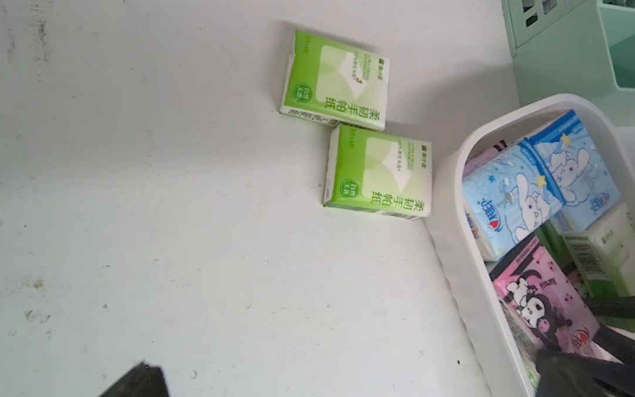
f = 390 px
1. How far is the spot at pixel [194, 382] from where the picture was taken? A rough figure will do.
Around 26cm.
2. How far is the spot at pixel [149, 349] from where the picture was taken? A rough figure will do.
Around 25cm.
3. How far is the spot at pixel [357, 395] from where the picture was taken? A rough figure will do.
Around 28cm.
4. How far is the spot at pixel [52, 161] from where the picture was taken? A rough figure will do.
Around 25cm.
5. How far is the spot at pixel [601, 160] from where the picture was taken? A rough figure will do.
Around 28cm.
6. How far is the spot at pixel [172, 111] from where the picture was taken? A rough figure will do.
Around 27cm.
